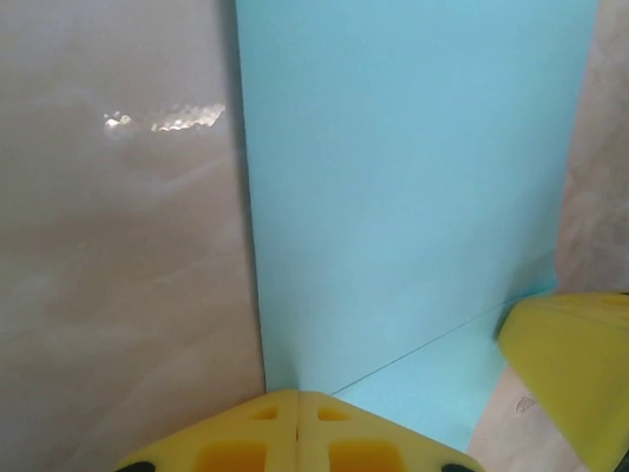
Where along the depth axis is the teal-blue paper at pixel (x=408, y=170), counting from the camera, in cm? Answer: Depth: 9.5 cm.
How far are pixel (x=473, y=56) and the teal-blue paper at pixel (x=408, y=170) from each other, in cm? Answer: Approximately 2.8 cm.
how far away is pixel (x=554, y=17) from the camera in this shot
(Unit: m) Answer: About 0.110 m.
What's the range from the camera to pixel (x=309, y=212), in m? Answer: It's roughly 0.084 m from the lens.
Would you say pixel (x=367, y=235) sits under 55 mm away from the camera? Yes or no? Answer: No
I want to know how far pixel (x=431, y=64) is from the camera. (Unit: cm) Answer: 9.2 cm from the camera.
